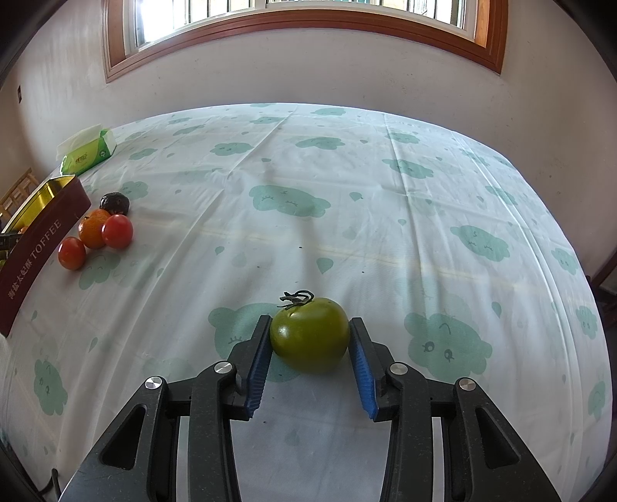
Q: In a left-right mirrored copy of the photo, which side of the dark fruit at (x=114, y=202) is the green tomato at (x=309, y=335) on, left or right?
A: Left.
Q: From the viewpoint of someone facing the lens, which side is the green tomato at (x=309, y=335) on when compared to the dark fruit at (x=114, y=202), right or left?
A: Left.
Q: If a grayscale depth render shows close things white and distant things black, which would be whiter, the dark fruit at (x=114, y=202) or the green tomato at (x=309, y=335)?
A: The green tomato.
